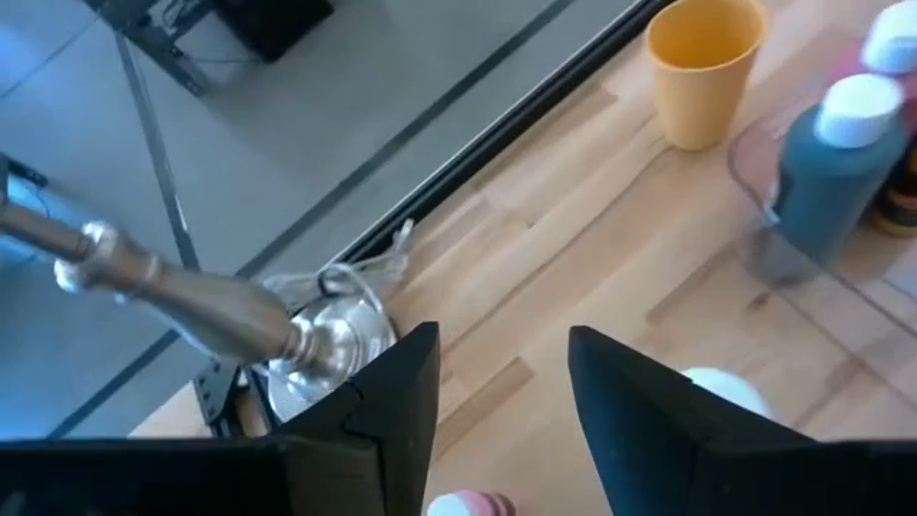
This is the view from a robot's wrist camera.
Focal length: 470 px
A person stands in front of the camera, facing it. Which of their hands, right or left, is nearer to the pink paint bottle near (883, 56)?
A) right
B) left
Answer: B) left
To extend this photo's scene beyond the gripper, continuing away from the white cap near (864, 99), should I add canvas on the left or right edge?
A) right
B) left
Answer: B) left
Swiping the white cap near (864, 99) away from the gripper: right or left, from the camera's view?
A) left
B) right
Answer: B) right
